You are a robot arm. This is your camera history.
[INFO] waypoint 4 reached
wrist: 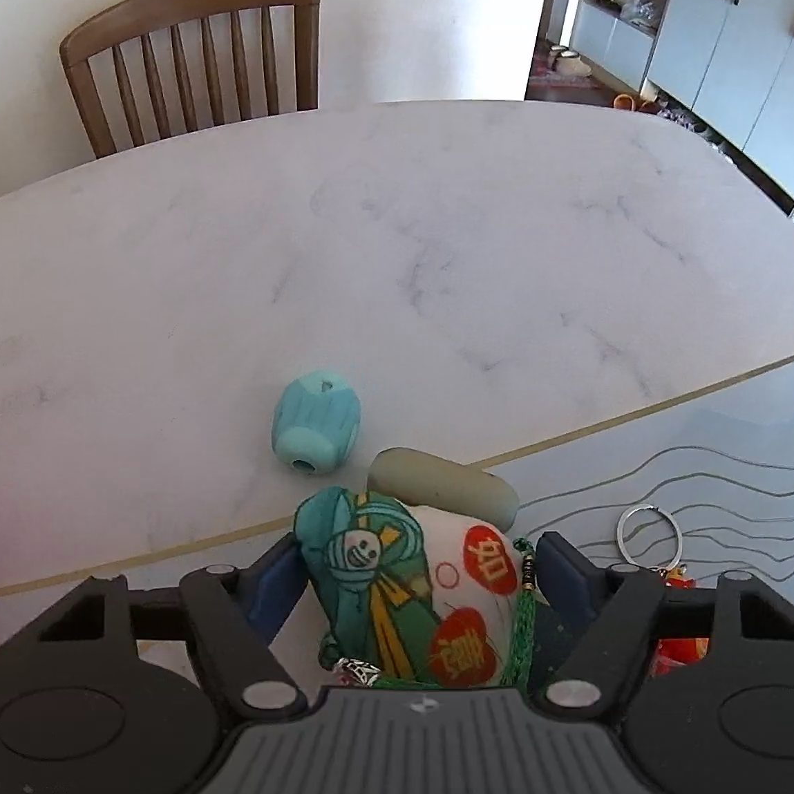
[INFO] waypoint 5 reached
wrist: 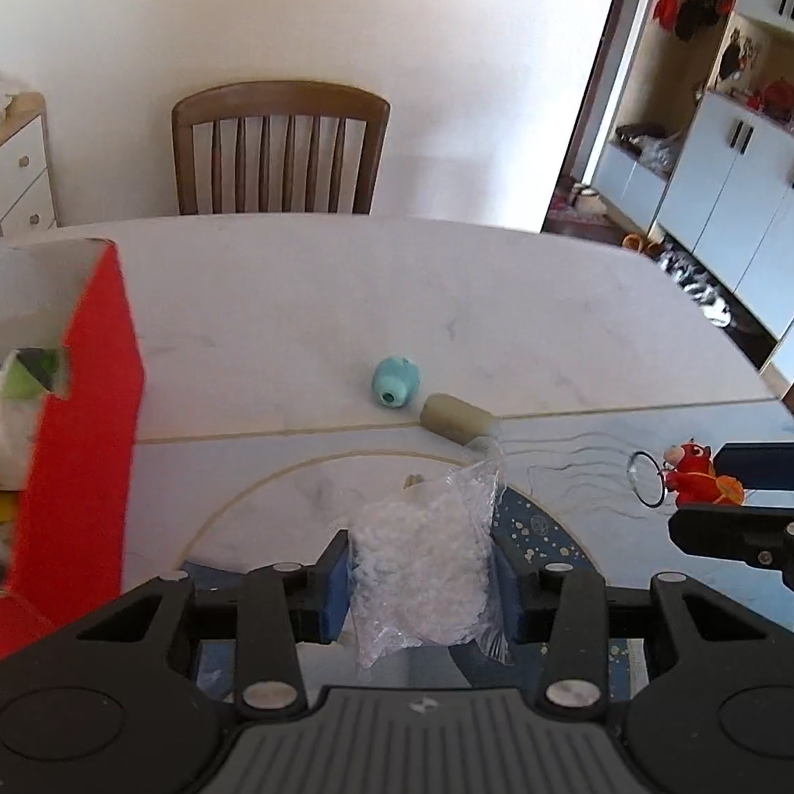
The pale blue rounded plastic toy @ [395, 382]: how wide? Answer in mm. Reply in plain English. The pale blue rounded plastic toy @ [395, 382] measures 31 millimeters across.
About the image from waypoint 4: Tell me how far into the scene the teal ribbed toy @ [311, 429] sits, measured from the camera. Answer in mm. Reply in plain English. Relative to the camera, the teal ribbed toy @ [311, 429] sits at a depth of 177 millimeters.
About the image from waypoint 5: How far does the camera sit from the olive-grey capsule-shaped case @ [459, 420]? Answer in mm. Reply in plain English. Seen from the camera, the olive-grey capsule-shaped case @ [459, 420] lies at a depth of 327 millimeters.
